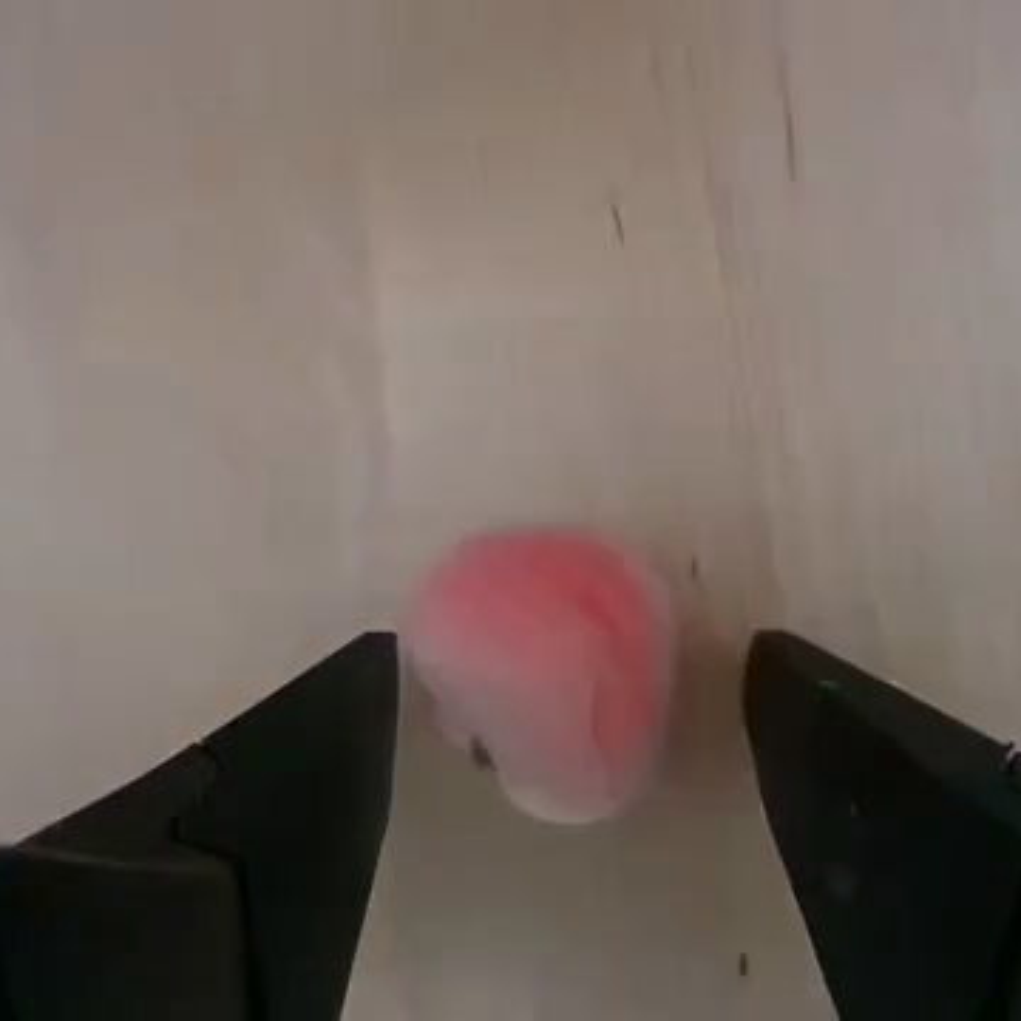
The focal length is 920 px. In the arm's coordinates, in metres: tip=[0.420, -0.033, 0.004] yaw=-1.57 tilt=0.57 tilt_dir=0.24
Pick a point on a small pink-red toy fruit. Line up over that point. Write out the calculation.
Small pink-red toy fruit: pixel (548, 676)
Spot straight below the gripper: (581, 681)
Offset right in the image: about -0.003 m
Offset up in the image: about 0.000 m
Image right, in the arm's axes = (cos(yaw), sin(yaw)) = (cos(-1.57), sin(-1.57)) = (0.001, -1.000)
Image up, in the arm's axes = (-sin(yaw), cos(yaw)) = (1.000, 0.001)
Move = offset right * image right + offset up * image up = -0.003 * (0.001, -1.000) + 0.000 * (1.000, 0.001) = (0.000, 0.003) m
New position = tip + move = (0.420, -0.033) + (0.000, 0.003) = (0.420, -0.030) m
Length of the move = sqrt(0.000^2 + 0.003^2) = 0.003 m
Lined up before moving (within 0.02 m)? 0.003 < 0.02, so yes
